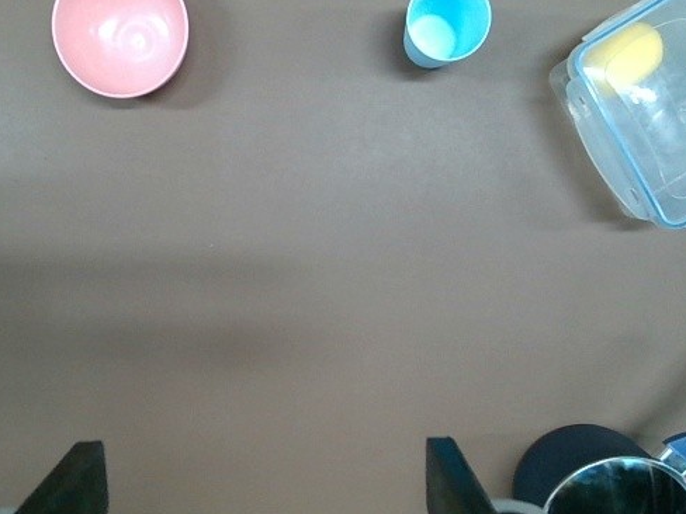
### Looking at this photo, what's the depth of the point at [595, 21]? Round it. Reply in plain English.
The range from the camera to the point at [595, 21] is 59 cm.

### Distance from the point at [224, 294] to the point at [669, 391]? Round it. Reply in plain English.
distance from the point at [669, 391] to the point at [224, 294] is roughly 52 cm

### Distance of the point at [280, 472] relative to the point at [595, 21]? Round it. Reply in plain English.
From the point at [595, 21] to the point at [280, 472] it is 61 cm.

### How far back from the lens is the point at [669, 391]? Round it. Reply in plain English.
Seen from the camera, the point at [669, 391] lies at a depth of 65 cm.

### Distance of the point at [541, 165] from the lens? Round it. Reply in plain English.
The camera depth at the point at [541, 165] is 61 cm.

